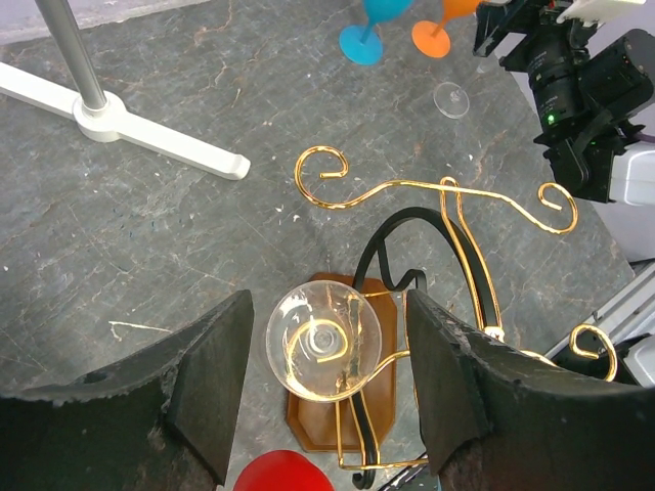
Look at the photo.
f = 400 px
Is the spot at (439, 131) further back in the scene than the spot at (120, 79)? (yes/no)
yes

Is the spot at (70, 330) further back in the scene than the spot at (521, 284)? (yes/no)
no

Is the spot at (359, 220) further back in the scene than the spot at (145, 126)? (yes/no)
yes

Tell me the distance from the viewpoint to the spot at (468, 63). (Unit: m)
0.701m

